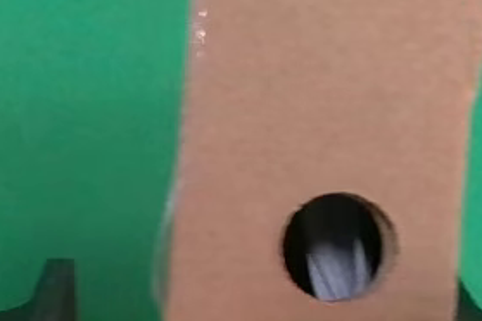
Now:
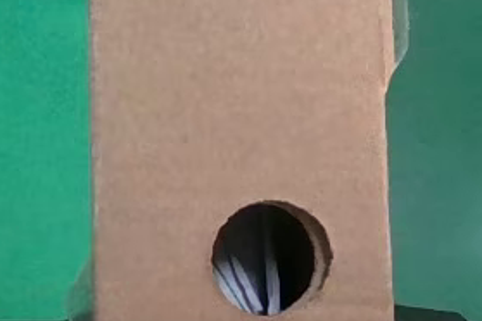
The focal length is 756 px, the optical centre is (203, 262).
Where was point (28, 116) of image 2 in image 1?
out of view
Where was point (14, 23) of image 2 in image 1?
out of view
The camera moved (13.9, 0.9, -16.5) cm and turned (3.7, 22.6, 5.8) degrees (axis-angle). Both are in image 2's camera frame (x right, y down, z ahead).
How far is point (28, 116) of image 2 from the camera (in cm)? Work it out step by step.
Match in image 1: out of view, so can't triangulate
Depth by eye ≈ 56.5 cm
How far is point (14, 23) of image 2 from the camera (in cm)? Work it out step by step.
Match in image 1: out of view, so can't triangulate
Depth by eye ≈ 57.3 cm
